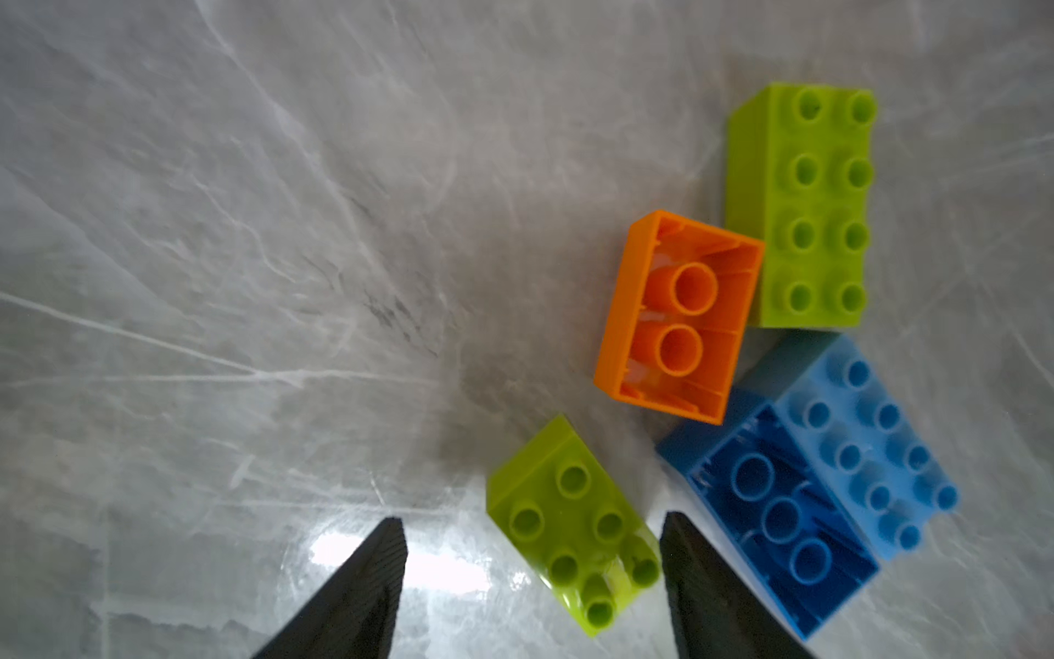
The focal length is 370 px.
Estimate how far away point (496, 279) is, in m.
0.116
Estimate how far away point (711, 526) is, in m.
0.129
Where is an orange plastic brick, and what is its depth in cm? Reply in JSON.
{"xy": [689, 266], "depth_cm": 10.0}
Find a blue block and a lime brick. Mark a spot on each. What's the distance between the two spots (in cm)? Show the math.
Blue block: pixel (748, 472), depth ≈ 11.1 cm
Lime brick: pixel (799, 131), depth ≈ 10.4 cm
Difference in the image plane ≈ 9.2 cm
Depth difference = 11.1 - 10.4 = 0.7 cm
Straight-line distance = √(difference in the image plane² + depth difference²) = √(9.2² + 0.7²) = 9.2 cm
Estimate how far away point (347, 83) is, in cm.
10.7
